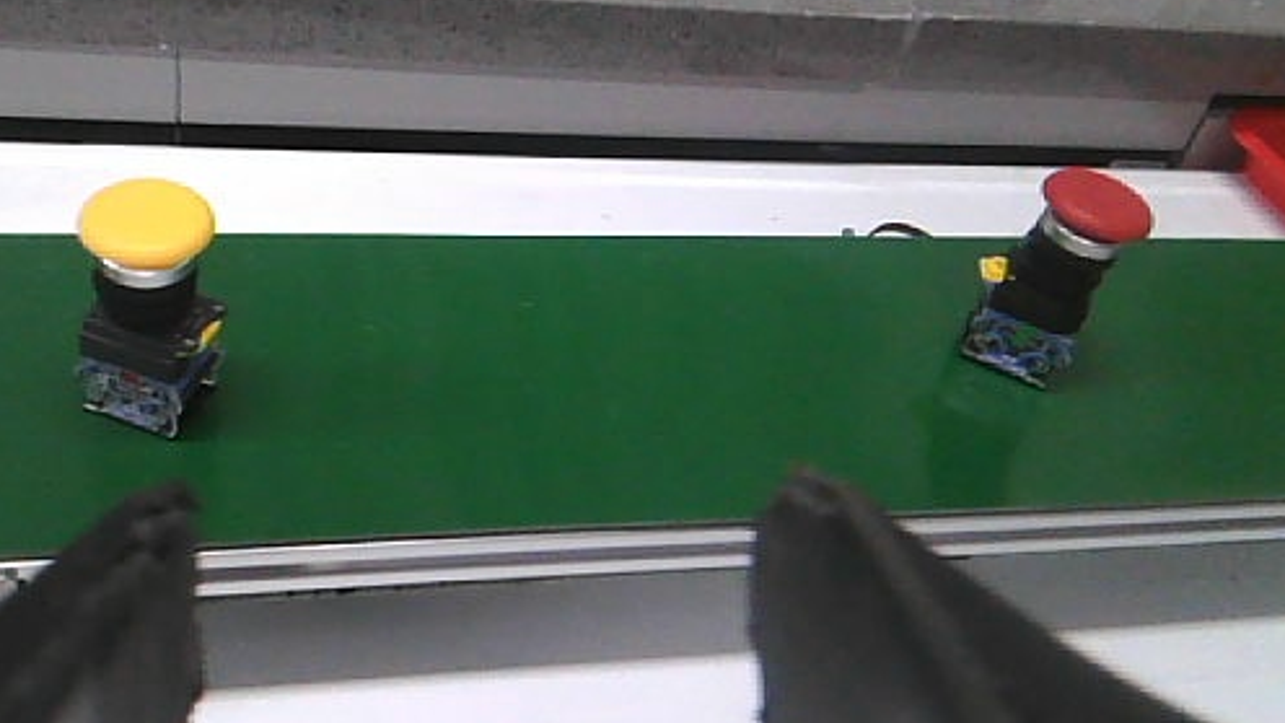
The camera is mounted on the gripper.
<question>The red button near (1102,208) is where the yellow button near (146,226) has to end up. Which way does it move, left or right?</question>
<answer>right</answer>
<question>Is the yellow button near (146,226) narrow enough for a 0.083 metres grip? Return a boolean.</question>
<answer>true</answer>
